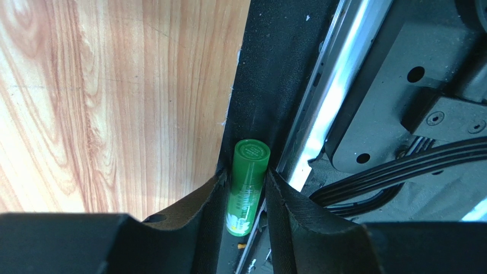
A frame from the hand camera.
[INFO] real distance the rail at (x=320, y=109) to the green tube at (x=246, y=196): 64 millimeters
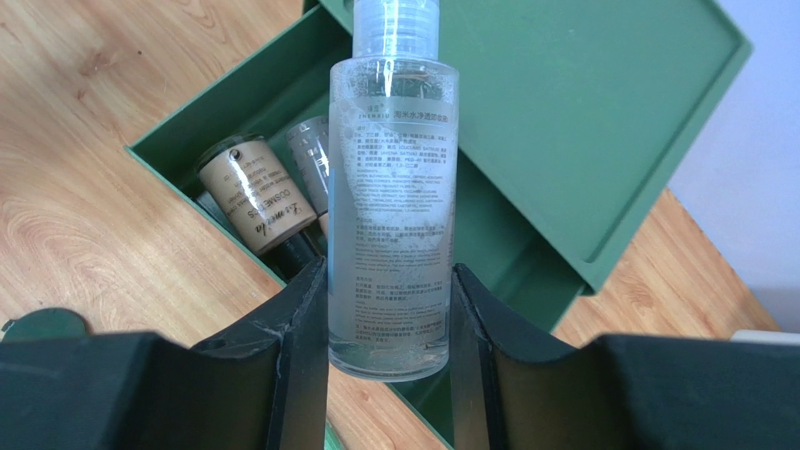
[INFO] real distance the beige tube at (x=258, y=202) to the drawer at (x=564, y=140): 149 millimeters
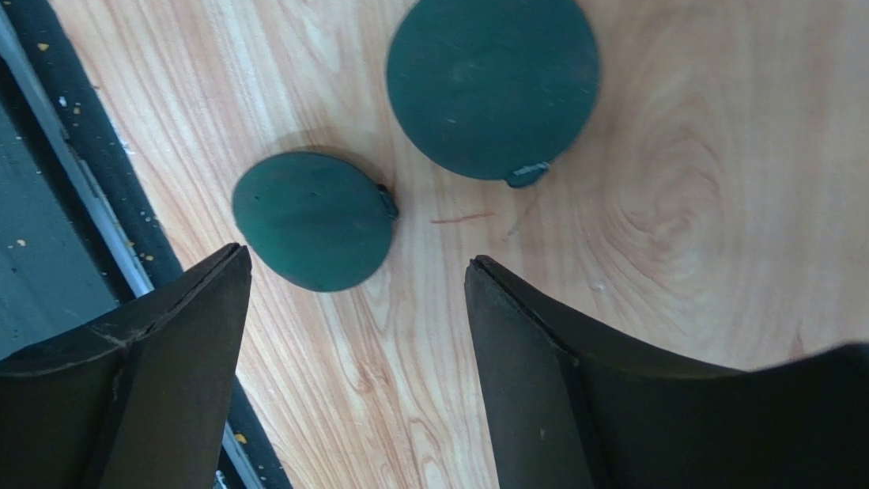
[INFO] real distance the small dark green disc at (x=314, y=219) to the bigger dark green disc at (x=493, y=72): 68 millimeters
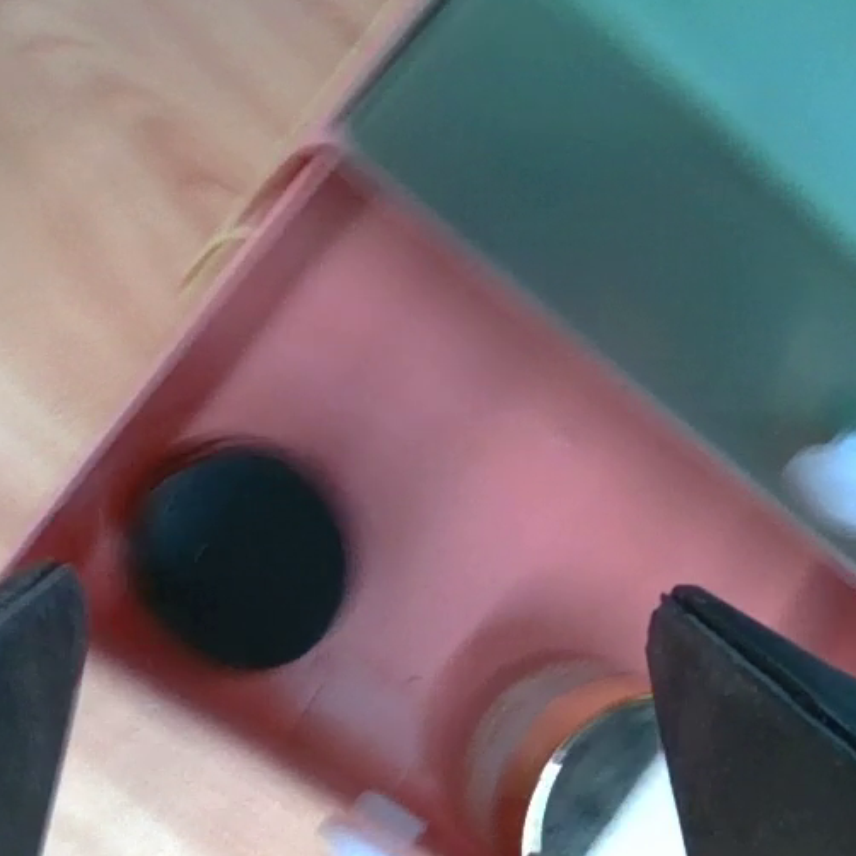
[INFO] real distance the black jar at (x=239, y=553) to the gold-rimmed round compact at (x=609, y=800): 88 millimeters
